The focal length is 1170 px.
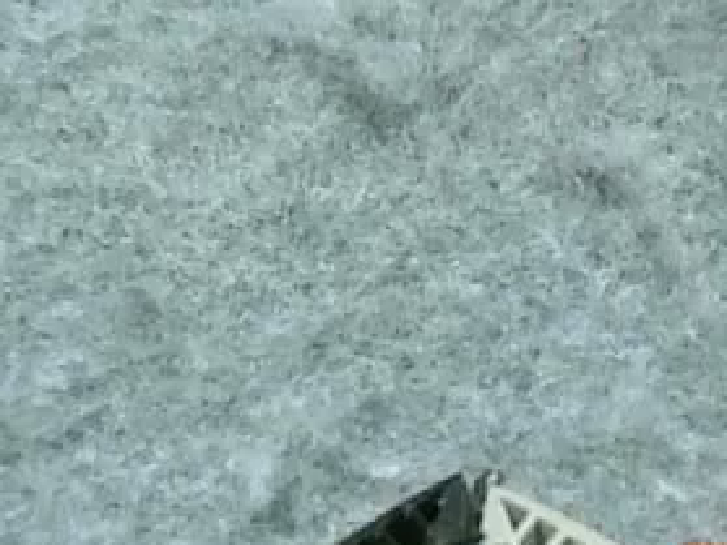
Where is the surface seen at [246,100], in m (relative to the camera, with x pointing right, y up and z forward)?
(-0.014, 0.021, 0.152)

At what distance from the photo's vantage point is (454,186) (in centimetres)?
14.4

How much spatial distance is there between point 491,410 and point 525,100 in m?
0.038

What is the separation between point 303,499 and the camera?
0.142 meters

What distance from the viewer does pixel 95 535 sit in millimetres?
147

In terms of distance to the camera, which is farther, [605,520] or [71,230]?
[71,230]

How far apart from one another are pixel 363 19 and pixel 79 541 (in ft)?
0.238

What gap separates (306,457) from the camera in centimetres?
14.3

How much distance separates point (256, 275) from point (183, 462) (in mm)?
24

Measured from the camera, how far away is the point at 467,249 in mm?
142

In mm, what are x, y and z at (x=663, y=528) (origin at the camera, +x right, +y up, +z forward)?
(34, -29, 131)

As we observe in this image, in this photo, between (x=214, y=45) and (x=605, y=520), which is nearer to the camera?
(x=605, y=520)

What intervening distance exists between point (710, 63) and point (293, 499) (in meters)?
0.072

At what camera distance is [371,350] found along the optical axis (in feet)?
0.469

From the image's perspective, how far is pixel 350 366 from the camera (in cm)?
14.3

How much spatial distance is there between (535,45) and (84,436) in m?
0.073

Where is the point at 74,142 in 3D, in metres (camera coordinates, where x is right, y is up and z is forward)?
(-0.036, 0.016, 0.157)

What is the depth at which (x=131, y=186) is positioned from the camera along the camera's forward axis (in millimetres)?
154

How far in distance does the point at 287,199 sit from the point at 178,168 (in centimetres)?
1.5

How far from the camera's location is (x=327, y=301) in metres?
0.145
